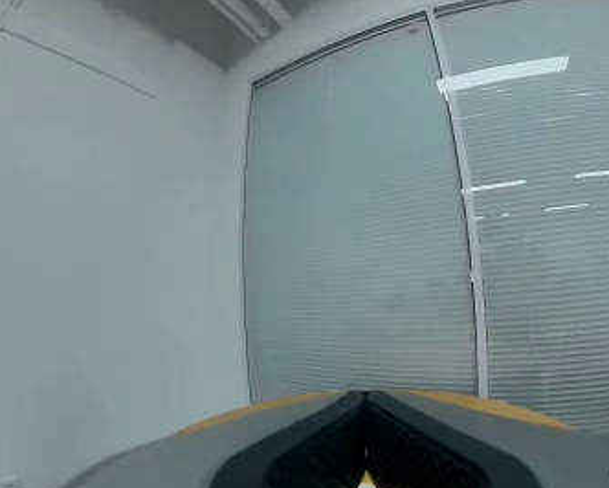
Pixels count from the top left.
the depth at the surface at (265, 386), in feet? Return JSON.
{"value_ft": 4.2}
Give me the depth of the surface at (553, 26). (Unit: feet) Return JSON.
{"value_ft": 2.3}
Which object has the greater depth, the surface at (303, 127) or the surface at (200, 70)? Return JSON.
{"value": "surface at (200, 70)"}
Camera-wise, the surface at (254, 270) or the surface at (292, 327), which is closer? Return JSON.
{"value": "surface at (292, 327)"}
